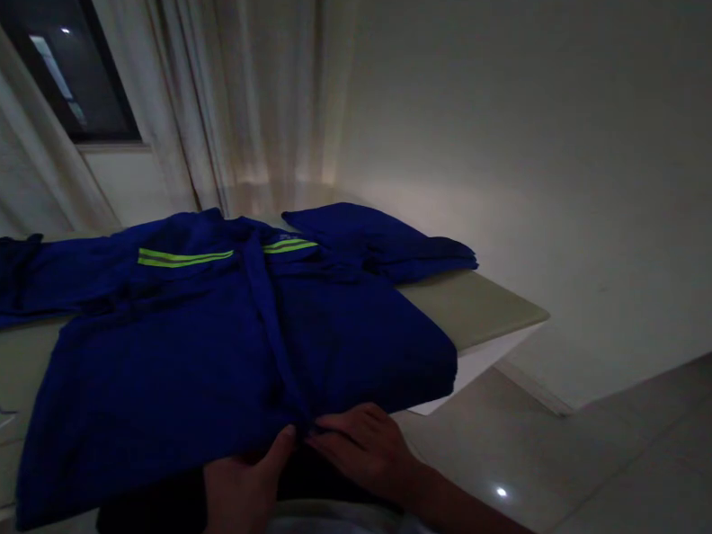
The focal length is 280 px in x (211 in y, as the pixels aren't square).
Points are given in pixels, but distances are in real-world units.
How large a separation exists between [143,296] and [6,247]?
0.365m

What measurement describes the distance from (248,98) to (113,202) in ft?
2.933

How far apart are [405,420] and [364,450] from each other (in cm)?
91.1

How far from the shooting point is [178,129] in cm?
112.3

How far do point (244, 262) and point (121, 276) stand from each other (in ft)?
0.798

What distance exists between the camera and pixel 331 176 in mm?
1749

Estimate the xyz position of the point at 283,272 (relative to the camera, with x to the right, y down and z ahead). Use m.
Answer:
(-0.162, 0.014, 0.600)

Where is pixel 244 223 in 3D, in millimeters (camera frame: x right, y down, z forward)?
(-310, -159, 736)

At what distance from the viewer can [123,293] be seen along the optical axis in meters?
0.452

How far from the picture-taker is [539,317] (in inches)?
24.34

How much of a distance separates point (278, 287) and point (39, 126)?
120.7 centimetres

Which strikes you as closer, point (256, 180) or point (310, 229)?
point (310, 229)

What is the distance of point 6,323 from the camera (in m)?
0.353

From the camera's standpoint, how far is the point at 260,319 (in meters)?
0.475

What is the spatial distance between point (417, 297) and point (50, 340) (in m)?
0.636

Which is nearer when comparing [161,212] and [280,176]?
[161,212]

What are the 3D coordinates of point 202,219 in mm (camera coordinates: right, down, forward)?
(-391, -161, 662)

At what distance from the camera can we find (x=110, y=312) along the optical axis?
413 millimetres

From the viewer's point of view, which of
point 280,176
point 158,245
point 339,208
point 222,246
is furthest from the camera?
point 280,176

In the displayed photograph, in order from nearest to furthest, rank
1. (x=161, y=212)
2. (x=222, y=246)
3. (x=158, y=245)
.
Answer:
(x=158, y=245)
(x=222, y=246)
(x=161, y=212)

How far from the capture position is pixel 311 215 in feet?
2.942

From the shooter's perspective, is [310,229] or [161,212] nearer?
[310,229]

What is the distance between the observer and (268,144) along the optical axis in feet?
4.582
